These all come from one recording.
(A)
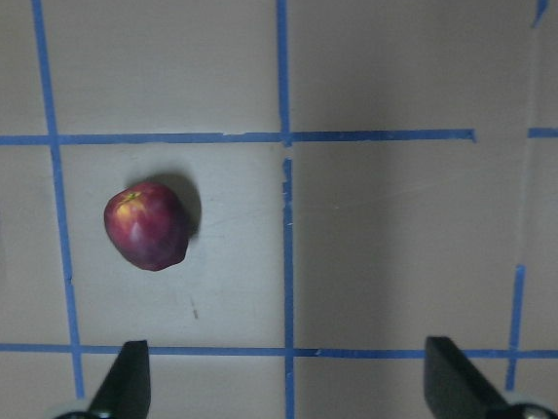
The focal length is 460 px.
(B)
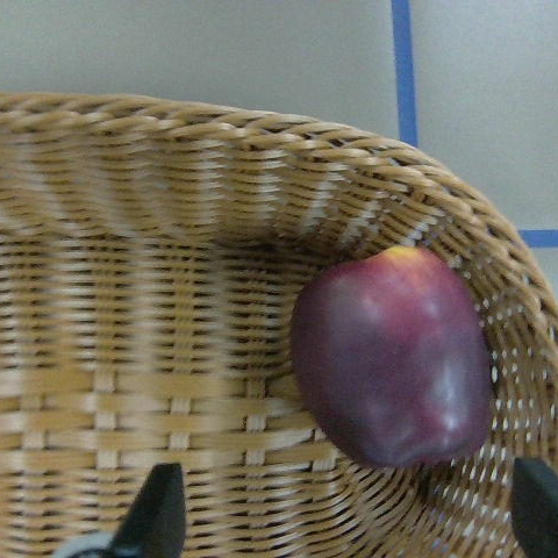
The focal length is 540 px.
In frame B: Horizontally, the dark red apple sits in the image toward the right.
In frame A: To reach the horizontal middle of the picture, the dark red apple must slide right.
